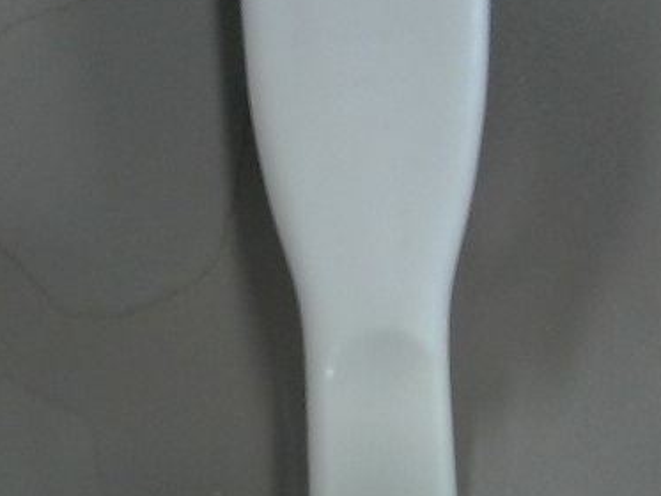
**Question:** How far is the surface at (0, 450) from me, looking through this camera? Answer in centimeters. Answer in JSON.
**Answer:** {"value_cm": 18.8}

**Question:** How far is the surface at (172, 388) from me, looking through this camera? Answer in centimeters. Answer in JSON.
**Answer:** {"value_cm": 18.9}

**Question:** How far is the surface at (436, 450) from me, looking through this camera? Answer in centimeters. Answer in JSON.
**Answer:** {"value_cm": 14.7}

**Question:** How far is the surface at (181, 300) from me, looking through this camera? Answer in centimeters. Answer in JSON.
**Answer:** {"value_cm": 18.5}

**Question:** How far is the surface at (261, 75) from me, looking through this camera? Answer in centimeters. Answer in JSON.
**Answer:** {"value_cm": 13.7}

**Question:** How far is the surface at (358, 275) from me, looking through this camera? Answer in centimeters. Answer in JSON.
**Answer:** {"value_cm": 14.1}

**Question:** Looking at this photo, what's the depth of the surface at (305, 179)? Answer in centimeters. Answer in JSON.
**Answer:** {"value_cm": 13.8}

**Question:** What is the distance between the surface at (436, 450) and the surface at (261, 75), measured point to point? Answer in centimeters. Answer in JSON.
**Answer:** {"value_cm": 7.3}

